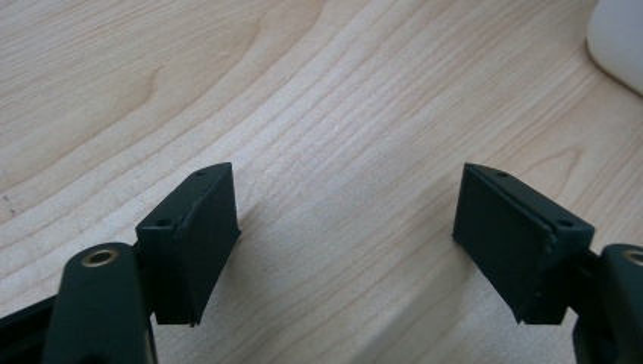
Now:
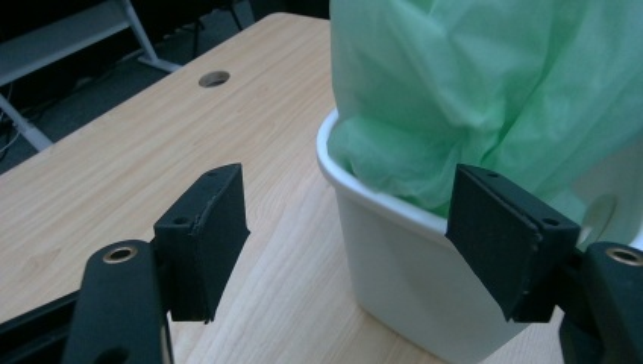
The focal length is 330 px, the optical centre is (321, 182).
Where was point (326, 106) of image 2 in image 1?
out of view
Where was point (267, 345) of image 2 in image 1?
[416, 77]
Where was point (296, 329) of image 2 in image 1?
[469, 69]
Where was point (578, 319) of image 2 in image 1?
on the gripper
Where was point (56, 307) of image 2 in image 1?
on the gripper
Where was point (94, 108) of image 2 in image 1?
out of view
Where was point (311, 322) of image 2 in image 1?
[496, 66]
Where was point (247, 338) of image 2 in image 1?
[381, 62]
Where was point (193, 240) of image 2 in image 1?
on the gripper
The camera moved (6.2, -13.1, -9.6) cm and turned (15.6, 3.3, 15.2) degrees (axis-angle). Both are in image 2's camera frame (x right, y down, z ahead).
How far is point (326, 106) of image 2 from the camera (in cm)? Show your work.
Same point in image 1: out of view, so can't triangulate
Depth ≈ 43.1 cm
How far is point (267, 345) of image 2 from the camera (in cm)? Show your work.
Same point in image 1: (416, 77)
Lens distortion: small
Corrected for the turn = (416, 77) rotated by (-15.6, -3.3, -15.2) degrees = (374, 153)
Disparity in y = 153 - 345 = -192 px
Pixels from centre = 153 - 182 = -29 px
Depth = (focal length * move down - pixels from centre * move ahead) / disparity = (330 * (-13.1) - (-29) * (-9.6)) / (-192) = (-4323 - 278.4) / (-192) = -4601.4 / (-192) = 24.0 cm
